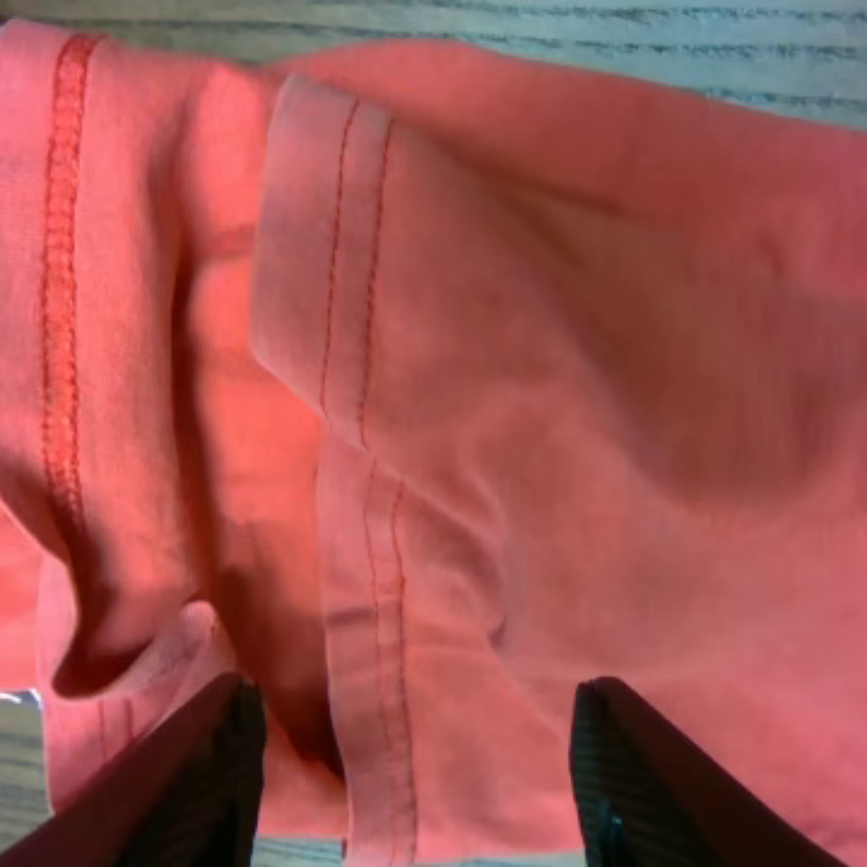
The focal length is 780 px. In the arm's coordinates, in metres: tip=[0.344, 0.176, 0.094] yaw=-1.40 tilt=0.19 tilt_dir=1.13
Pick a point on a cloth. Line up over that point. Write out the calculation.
Cloth: pixel (425, 376)
Where the gripper would land: (468, 494)
Gap right in the picture ≈ -0.010 m
Gap up in the picture ≈ 0.025 m
Picture right, in the arm's axes = (cos(yaw), sin(yaw)) = (cos(-1.40), sin(-1.40)) = (0.170, -0.985)
Picture up, in the arm's axes = (-sin(yaw), cos(yaw)) = (0.985, 0.170)
Move = gap right * picture right + gap up * picture up = -0.010 * (0.170, -0.985) + 0.025 * (0.985, 0.170) = (0.023, 0.014) m
Target = tip + move = (0.344, 0.176) + (0.023, 0.014) = (0.367, 0.190) m
Distance to move = sqrt(0.023^2 + 0.014^2) = 0.027 m
Lined up before moving (within 0.02 m)? 0.027 >= 0.02, so no
